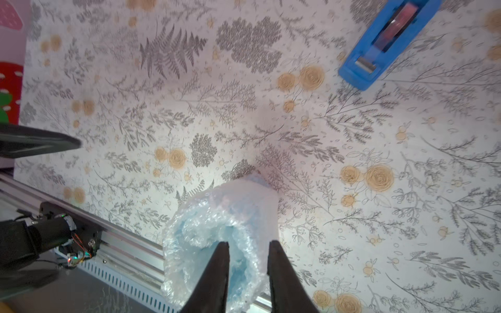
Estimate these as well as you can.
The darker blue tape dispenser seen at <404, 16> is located 11.9 inches from the end effector's fingertips.
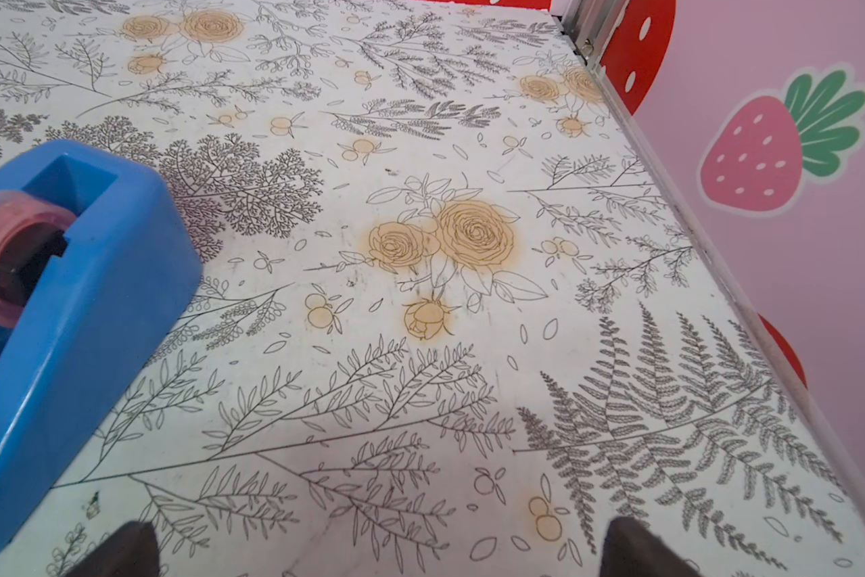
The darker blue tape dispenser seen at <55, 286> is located 4.5 inches from the end effector's fingertips.
